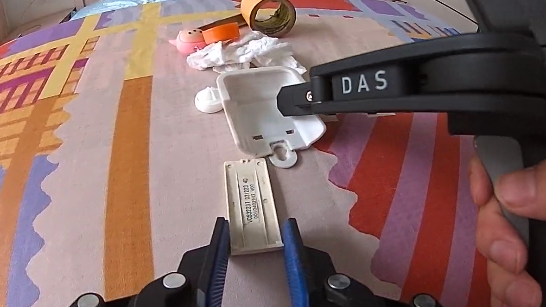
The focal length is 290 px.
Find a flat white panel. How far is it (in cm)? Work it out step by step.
Location: (251, 202)
Opposite edges: (227, 208), (276, 204)
Apparent size = √((276 − 227)² + (208 − 204)²) = 49 px
Physical size ≈ 2.4 cm
Distance = focal length × physical size / apparent size = 290 × 2.4 / 49 = 14.2 cm
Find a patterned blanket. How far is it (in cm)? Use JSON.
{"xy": [16, 211], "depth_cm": 12.5}
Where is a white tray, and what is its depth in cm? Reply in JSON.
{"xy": [248, 100], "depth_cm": 18.0}
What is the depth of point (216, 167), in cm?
15.7
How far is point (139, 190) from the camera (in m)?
0.144
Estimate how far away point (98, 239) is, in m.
0.122
